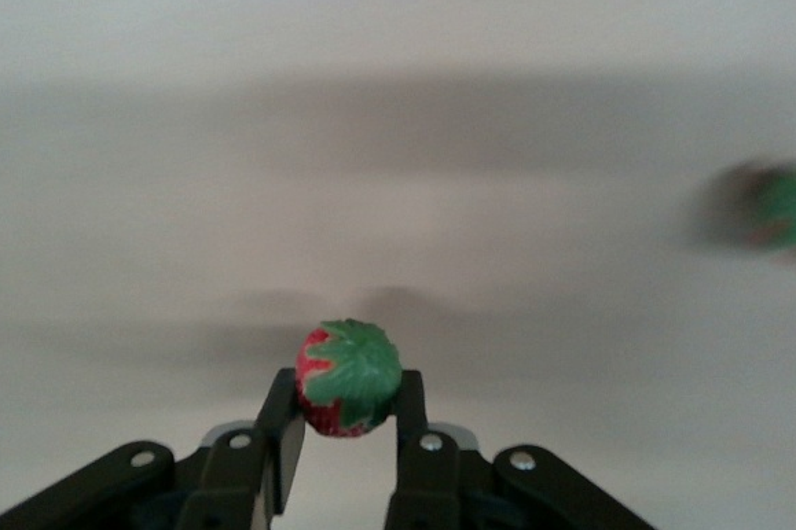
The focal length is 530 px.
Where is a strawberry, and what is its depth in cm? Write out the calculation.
Pixel: (348, 370)
Edge pixels: (348, 320), (348, 435)
Size in the image = 435 - 320 = 115 px
Actual size ≈ 2.9 cm
Depth = focal length · actual size / size in the image = 530 · 2.9 / 115 = 13.4 cm
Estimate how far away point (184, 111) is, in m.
0.160
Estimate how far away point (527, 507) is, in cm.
9.9
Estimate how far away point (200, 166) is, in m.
0.165
